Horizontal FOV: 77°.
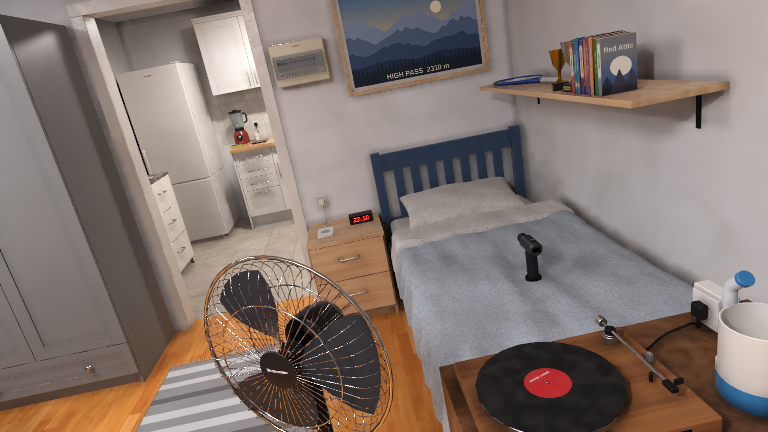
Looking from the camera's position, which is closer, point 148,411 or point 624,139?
point 624,139

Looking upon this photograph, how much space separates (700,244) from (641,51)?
720 mm

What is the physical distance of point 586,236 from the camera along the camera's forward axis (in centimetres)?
220.2

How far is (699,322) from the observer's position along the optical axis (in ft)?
3.880

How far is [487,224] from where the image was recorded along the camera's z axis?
2508 millimetres

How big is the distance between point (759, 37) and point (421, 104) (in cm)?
194.9

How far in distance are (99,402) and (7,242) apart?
98.5 cm

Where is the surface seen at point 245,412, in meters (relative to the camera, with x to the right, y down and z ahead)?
(-0.674, 0.956, 2.340)

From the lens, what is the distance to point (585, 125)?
227.0 centimetres

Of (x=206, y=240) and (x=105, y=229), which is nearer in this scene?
(x=105, y=229)

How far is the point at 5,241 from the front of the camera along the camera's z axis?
2456mm

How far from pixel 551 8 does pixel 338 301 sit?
1968mm

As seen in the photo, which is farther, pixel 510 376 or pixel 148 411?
pixel 148 411

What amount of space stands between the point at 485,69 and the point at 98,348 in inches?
109.66

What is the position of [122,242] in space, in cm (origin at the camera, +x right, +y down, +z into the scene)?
(-154.8, 15.7, 284.6)

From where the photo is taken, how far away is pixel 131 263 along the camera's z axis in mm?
2901

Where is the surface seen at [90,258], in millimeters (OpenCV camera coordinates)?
(-1537, 223, 2517)

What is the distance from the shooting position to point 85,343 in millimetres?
2649

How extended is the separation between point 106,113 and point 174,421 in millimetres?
1808

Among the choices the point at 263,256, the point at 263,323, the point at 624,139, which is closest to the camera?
the point at 263,256

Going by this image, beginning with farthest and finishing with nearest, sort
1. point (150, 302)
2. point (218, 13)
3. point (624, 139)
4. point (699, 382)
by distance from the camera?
point (218, 13) → point (150, 302) → point (624, 139) → point (699, 382)

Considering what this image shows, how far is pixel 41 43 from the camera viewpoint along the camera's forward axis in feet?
8.031

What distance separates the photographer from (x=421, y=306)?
1.893 metres
